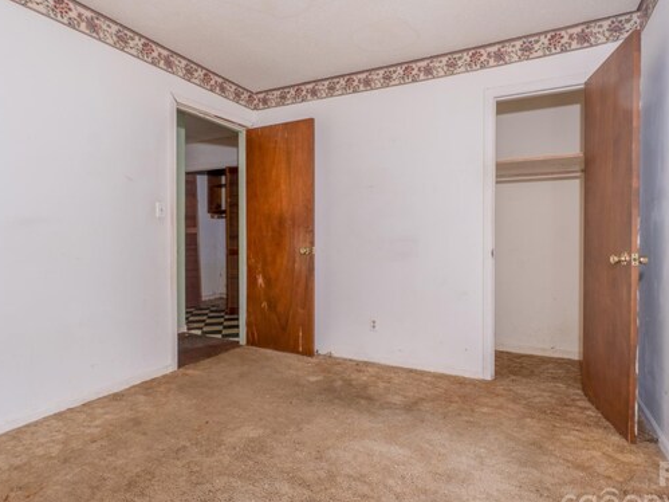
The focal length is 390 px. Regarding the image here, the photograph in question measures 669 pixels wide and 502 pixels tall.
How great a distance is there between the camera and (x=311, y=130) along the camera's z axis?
11.0 feet

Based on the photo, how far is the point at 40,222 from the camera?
236cm

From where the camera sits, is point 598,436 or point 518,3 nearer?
point 598,436

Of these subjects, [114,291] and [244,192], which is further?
[244,192]

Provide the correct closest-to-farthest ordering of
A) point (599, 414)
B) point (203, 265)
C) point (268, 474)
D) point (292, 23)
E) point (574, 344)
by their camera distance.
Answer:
point (268, 474) < point (599, 414) < point (292, 23) < point (574, 344) < point (203, 265)

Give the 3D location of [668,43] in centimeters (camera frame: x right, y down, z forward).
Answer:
(161, -100, 174)

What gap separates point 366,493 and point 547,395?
1550 millimetres

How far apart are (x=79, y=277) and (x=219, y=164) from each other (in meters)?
3.09

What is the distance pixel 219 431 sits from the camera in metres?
2.11

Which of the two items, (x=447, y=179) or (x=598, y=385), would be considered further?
(x=447, y=179)

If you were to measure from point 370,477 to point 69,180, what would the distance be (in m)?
2.38

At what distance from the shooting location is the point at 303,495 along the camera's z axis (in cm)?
155

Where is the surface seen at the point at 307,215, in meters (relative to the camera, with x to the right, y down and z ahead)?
(-0.22, -0.30, 3.39)

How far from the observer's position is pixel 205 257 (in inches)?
254

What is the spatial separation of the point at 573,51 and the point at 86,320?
3614 mm

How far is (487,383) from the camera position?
8.84 ft

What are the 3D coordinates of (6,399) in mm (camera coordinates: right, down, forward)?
(-1723, 785, 2222)

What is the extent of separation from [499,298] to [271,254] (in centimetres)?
217

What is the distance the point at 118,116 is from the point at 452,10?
2276 mm

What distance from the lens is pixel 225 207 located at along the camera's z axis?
5.61 meters

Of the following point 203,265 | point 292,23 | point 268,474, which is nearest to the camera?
point 268,474

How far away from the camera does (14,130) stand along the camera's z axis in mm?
2254

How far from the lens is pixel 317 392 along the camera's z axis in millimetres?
2620
